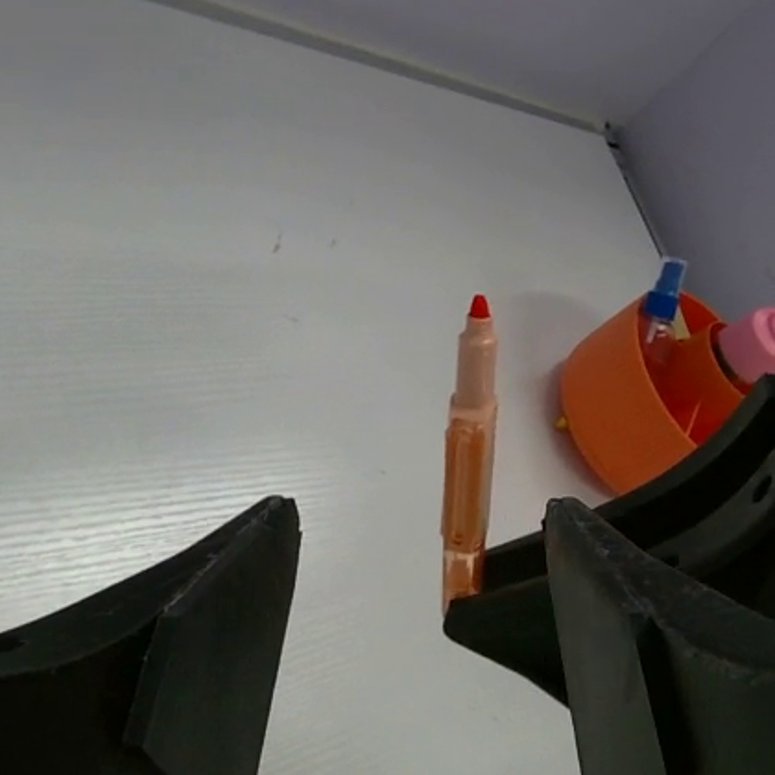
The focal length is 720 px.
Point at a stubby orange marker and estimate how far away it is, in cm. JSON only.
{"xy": [469, 550], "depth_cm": 21.5}
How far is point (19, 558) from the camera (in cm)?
29.4
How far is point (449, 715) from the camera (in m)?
0.383
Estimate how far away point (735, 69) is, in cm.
74.1
